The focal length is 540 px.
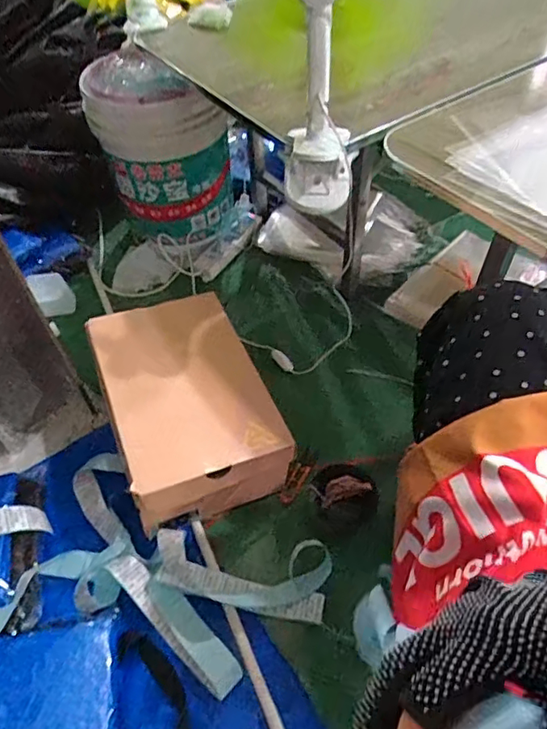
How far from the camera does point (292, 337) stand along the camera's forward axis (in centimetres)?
118.2

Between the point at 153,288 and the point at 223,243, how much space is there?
21.0 centimetres

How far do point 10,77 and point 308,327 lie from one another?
3.163ft

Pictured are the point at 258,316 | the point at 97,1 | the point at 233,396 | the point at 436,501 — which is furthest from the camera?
the point at 97,1

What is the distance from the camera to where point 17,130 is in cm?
141.4

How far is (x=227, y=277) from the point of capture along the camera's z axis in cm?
130.7

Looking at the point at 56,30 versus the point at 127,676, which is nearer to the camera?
the point at 127,676

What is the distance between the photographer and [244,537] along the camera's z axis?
865mm

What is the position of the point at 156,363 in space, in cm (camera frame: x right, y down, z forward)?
(-20.8, -0.2, 96.0)

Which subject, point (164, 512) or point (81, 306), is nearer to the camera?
point (164, 512)

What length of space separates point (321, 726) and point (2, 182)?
50.18 inches

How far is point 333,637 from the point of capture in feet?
2.553

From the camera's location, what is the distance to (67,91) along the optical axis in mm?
1354

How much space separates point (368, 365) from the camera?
109.4 cm

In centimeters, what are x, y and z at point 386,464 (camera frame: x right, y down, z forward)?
(19.1, 16.9, 92.3)

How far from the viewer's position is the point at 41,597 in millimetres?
787

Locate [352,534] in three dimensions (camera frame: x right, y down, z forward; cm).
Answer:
(12.6, 27.1, 86.7)

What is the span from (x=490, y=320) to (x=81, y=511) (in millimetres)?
719

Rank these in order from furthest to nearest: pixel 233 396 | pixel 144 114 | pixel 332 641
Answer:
pixel 144 114 > pixel 233 396 > pixel 332 641

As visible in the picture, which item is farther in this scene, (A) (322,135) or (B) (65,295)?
(B) (65,295)

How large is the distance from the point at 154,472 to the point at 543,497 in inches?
20.81

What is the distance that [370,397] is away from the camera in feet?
3.509

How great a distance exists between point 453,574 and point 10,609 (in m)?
0.608
